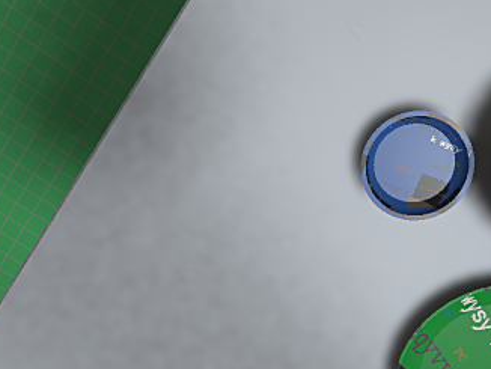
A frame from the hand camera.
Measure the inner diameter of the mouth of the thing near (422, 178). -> roughly 6 cm
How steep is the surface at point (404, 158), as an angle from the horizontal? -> roughly 0°
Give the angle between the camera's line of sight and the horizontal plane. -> roughly 73°
